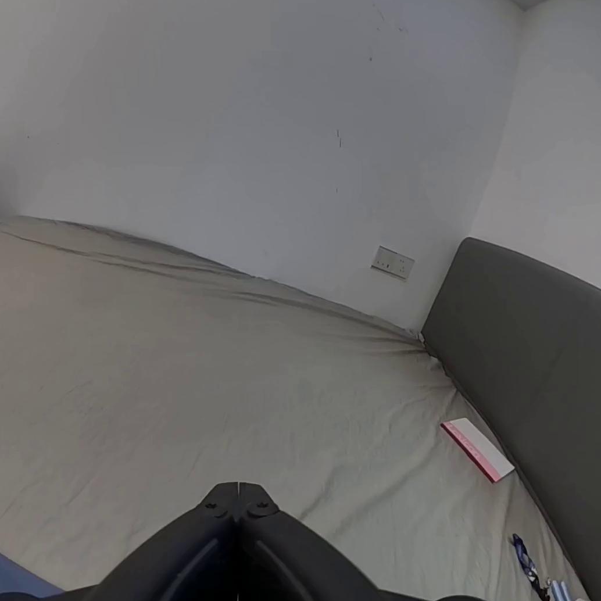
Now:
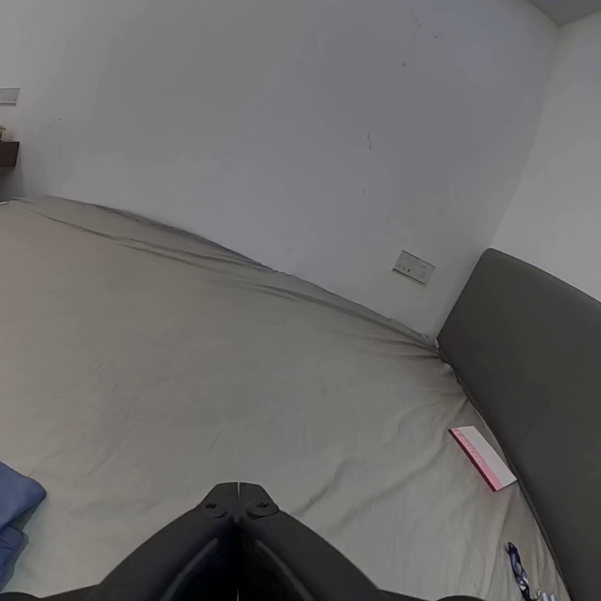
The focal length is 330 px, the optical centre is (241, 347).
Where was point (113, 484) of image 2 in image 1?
[94, 511]
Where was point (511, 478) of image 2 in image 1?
[509, 468]
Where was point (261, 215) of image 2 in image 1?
[235, 221]
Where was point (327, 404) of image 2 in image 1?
[314, 409]
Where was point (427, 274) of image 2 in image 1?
[406, 268]
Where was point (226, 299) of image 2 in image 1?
[204, 308]
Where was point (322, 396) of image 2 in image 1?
[308, 401]
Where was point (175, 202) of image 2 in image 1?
[147, 214]
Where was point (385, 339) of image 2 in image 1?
[369, 337]
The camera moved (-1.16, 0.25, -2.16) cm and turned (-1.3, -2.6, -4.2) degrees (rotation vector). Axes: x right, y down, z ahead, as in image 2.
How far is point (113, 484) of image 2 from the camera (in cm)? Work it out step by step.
In image 1: (94, 511)
Lens distortion: too large to triangulate
Depth ≈ 36.1 cm
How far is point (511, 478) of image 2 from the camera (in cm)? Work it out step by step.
In image 1: (509, 468)
Lens distortion: too large to triangulate
Depth ≈ 63.2 cm
